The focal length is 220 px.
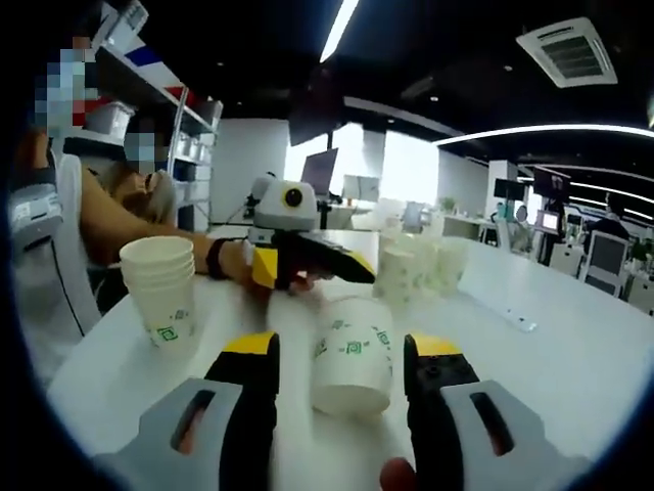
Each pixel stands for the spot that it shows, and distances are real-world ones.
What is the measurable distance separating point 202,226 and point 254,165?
70.28 inches

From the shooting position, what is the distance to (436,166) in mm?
5215

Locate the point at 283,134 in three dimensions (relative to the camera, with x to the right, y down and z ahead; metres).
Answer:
(-1.238, -2.303, 4.357)

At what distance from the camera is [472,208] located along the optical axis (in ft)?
18.358

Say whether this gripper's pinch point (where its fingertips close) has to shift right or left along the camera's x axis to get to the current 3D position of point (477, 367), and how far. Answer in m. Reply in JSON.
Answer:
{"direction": "right", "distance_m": 0.136}

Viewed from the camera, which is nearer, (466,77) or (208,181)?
(466,77)

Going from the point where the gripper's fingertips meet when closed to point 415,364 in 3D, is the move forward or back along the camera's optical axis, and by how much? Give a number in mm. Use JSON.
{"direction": "back", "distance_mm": 46}

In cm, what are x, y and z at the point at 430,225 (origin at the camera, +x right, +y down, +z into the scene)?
(180.8, -24.0, 402.3)

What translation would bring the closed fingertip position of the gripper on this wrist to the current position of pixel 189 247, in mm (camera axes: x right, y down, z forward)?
(-142, -47, 29)

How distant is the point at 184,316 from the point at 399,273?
0.818 feet

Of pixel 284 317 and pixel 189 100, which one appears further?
pixel 189 100

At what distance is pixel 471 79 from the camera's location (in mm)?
2078

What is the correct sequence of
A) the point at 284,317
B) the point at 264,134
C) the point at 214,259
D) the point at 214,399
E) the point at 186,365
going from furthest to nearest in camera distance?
1. the point at 264,134
2. the point at 214,259
3. the point at 284,317
4. the point at 186,365
5. the point at 214,399

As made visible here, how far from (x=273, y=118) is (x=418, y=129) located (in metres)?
3.584

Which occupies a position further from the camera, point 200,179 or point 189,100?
point 200,179

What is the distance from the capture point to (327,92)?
2.460 ft

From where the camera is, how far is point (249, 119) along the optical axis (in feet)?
13.521

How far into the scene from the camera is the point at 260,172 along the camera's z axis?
4.364m

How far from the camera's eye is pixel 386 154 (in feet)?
16.075

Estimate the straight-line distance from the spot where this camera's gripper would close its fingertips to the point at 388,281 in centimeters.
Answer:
16.4

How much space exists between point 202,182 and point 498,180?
515.0 cm

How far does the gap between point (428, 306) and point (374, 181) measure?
4.628 m

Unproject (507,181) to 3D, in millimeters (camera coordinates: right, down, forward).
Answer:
(3041, -1014, 2962)

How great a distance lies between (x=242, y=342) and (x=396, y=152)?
5.507 meters

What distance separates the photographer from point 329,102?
75.3 centimetres

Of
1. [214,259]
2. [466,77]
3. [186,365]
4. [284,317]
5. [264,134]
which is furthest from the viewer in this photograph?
[264,134]

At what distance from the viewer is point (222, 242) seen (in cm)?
33.0
